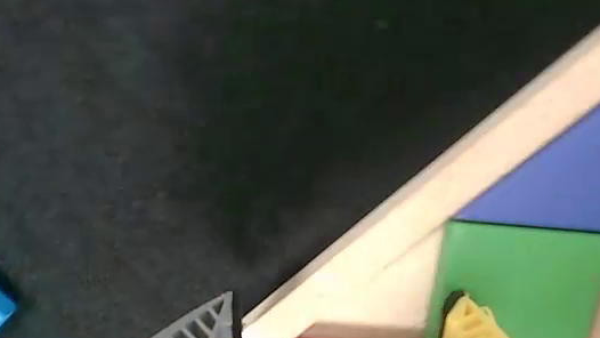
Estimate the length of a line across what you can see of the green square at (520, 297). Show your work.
Real size ≈ 4.1 cm
Endpoints: (432, 288), (599, 305)
Apparent size = √((599 - 432)² + (305 - 288)²) = 168 px
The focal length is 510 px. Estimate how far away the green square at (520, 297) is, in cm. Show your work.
Depth = focal length × real size / apparent size = 510 × 4.1 / 168 = 12.4 cm
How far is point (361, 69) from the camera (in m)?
0.128
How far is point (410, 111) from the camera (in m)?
0.130
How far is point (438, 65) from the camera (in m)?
0.127
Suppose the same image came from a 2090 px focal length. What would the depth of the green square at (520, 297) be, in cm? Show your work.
Depth = focal length × real size / apparent size = 2090 × 4.1 / 168 = 51.0 cm
